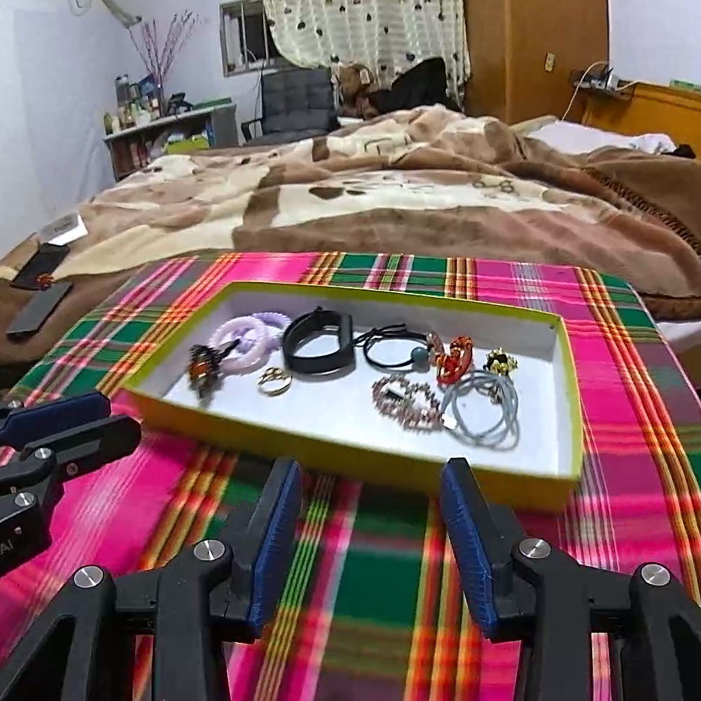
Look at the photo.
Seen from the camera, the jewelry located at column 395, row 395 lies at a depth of 268 mm.
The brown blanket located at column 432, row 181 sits 886 mm from the camera.
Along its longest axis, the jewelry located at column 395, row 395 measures 48 mm.
